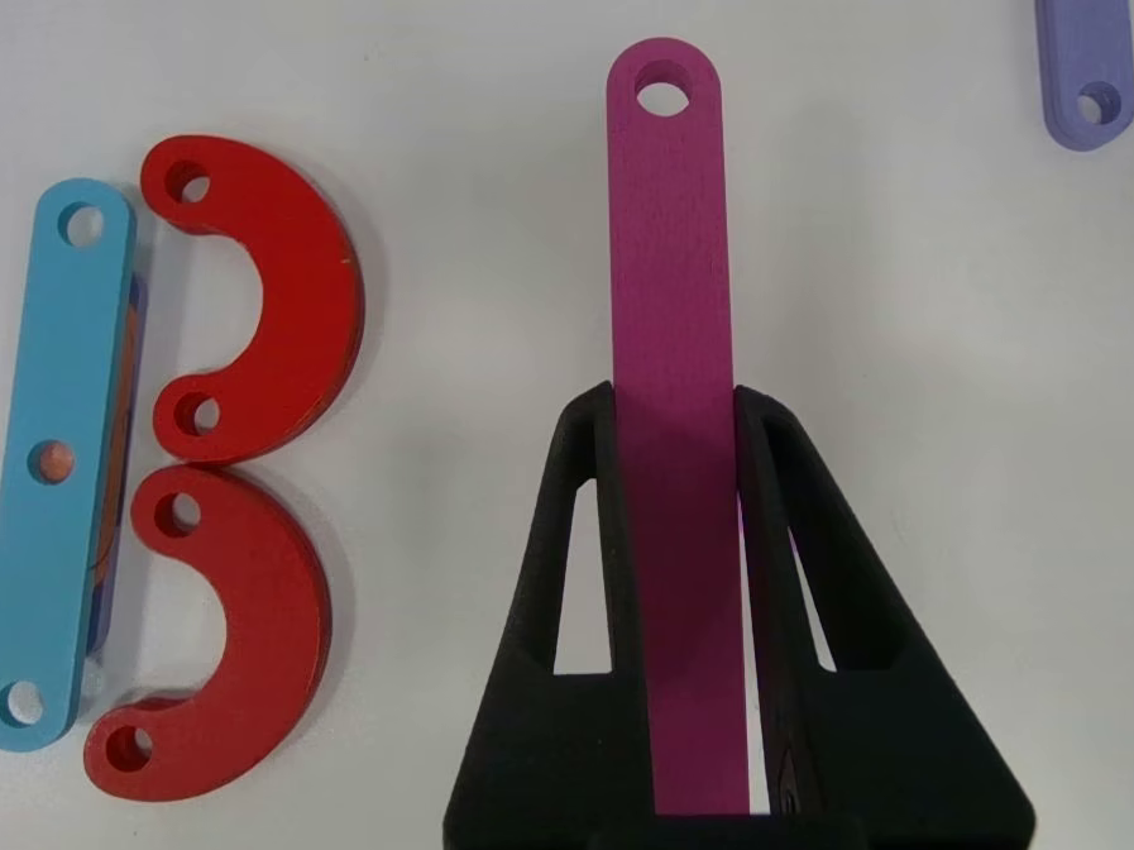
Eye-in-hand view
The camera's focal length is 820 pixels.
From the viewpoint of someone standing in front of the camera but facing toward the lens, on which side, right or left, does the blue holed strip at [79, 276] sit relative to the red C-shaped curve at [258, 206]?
Right

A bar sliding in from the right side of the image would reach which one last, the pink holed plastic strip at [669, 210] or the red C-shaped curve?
The red C-shaped curve

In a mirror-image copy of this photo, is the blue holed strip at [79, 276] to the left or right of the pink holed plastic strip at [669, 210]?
Right

